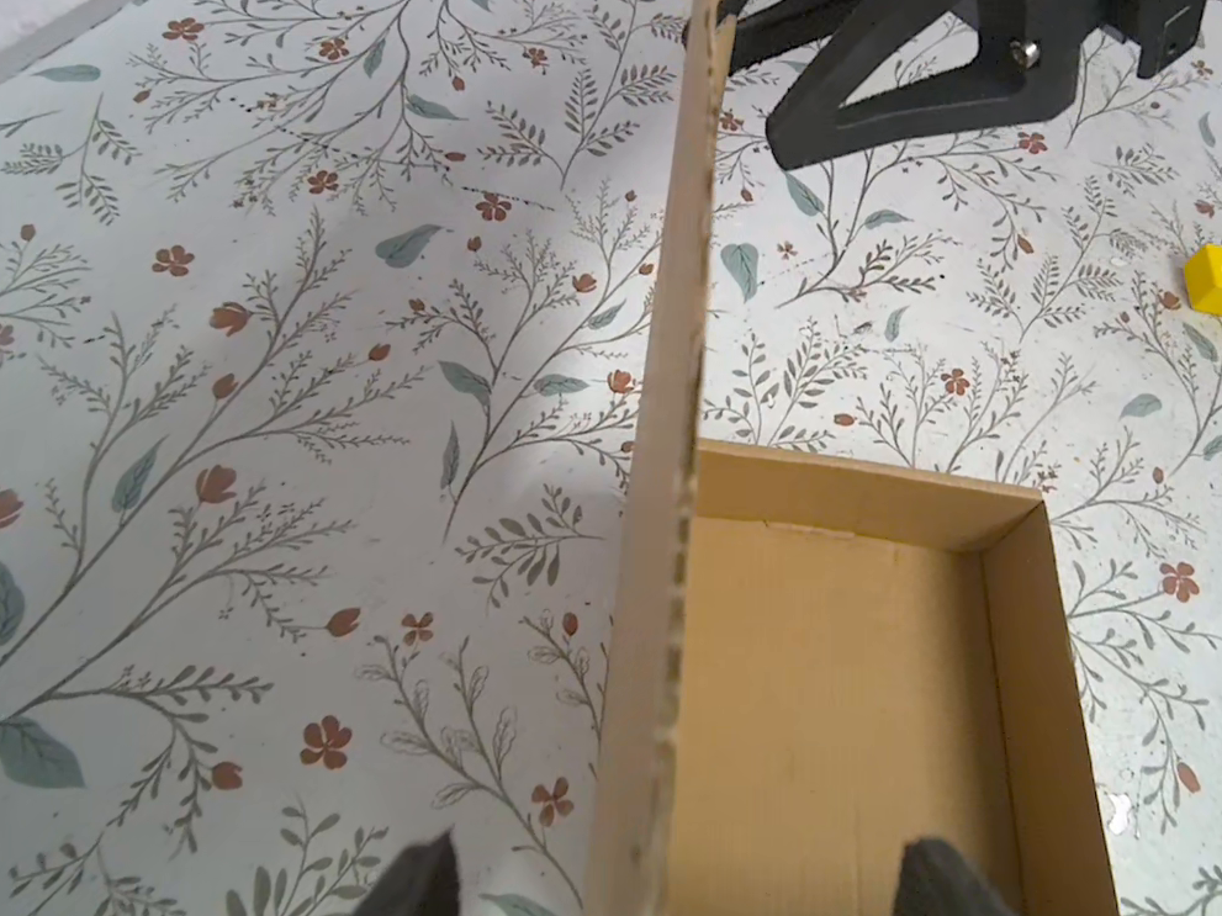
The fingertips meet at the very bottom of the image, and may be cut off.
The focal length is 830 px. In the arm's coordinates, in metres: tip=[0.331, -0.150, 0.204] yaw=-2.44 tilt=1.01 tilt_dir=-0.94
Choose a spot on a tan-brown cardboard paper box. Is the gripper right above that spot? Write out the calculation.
Tan-brown cardboard paper box: pixel (848, 592)
Where the gripper would land: (616, 914)
Gap right in the picture ≈ 0.085 m
Gap up in the picture ≈ 0.102 m
Picture right, in the arm's axes = (cos(yaw), sin(yaw)) = (cos(-2.44), sin(-2.44)) = (-0.764, -0.645)
Picture up, in the arm's axes = (-sin(yaw), cos(yaw)) = (0.645, -0.764)
Move = gap right × picture right + gap up × picture up = 0.085 × (-0.764, -0.645) + 0.102 × (0.645, -0.764) = (0.001, -0.133) m
Target = tip + move = (0.331, -0.150) + (0.001, -0.133) = (0.332, -0.283) m
Distance to move = √(0.001² + (-0.133)²) = 0.133 m
Lined up (within 0.02 m)? 0.133 ≥ 0.02, so no
